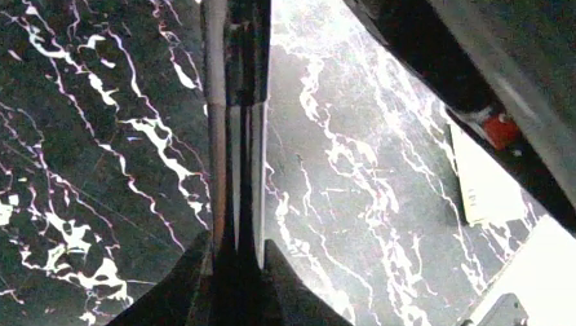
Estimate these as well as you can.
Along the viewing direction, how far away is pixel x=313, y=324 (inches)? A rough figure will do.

3 inches

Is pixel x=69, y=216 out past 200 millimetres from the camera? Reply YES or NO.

YES

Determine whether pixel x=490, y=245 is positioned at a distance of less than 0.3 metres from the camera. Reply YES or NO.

NO

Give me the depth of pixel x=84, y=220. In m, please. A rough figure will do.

0.39 metres

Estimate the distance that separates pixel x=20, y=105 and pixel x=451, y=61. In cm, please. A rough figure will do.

35 centimetres

